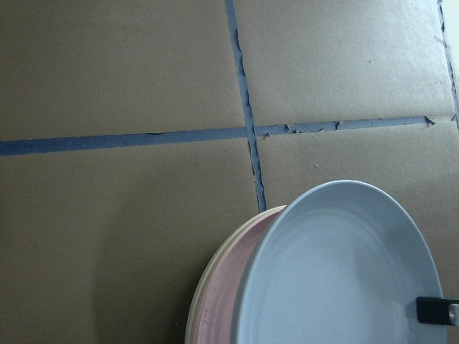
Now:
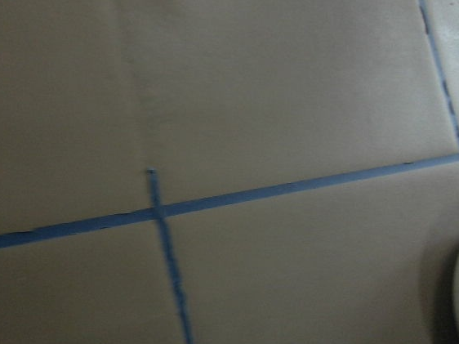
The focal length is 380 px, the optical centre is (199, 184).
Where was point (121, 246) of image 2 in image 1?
out of view
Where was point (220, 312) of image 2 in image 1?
out of view
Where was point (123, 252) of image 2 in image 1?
out of view
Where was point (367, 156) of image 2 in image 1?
[162, 112]
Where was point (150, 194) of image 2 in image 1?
out of view
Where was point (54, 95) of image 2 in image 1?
out of view
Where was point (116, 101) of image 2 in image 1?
out of view
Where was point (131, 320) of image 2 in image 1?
out of view
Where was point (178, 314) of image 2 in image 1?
out of view
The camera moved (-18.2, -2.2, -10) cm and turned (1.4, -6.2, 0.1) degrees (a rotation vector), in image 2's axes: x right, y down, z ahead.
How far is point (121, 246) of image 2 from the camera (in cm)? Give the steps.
Match in image 1: out of view, so can't triangulate
Depth by eye ≈ 30.1 cm
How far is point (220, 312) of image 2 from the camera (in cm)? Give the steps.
Match in image 1: out of view, so can't triangulate
Depth by eye ≈ 32.9 cm
